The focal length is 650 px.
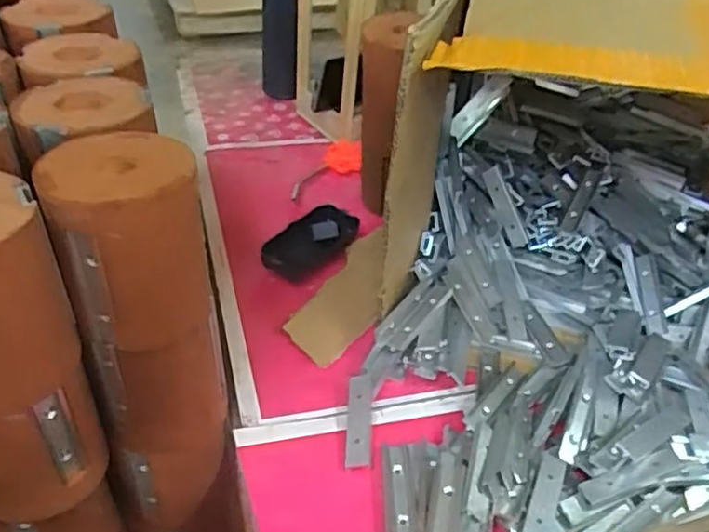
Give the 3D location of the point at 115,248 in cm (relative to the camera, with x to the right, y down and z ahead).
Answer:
(-12.0, -0.9, 33.5)

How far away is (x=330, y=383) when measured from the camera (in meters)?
0.534

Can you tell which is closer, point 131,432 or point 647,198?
point 131,432

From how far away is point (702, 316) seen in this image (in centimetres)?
57.1

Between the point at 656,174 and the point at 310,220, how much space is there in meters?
0.375

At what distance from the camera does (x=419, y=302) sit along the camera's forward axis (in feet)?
1.866

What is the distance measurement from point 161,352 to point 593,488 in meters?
0.304

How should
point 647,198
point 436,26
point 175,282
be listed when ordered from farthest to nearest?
point 647,198 > point 436,26 > point 175,282

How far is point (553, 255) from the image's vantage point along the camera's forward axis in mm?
623

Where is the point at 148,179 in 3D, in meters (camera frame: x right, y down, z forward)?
(-0.104, -0.044, 0.336)

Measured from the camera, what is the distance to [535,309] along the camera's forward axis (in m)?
0.606

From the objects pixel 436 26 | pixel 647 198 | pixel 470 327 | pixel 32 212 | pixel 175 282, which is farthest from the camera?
pixel 647 198

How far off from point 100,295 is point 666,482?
39.6 cm

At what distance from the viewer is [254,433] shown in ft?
1.598

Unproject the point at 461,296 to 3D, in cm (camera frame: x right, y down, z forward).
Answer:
(9.8, 2.8, 59.0)

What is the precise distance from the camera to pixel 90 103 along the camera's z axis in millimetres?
409

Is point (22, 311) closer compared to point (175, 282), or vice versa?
point (22, 311)

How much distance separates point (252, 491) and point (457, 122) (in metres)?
0.401

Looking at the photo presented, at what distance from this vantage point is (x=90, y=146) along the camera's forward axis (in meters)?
0.362

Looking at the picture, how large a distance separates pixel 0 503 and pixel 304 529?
0.602ft

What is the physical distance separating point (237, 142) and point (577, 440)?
0.549 m

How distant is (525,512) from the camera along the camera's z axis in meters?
0.438

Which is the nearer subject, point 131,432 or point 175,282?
point 175,282
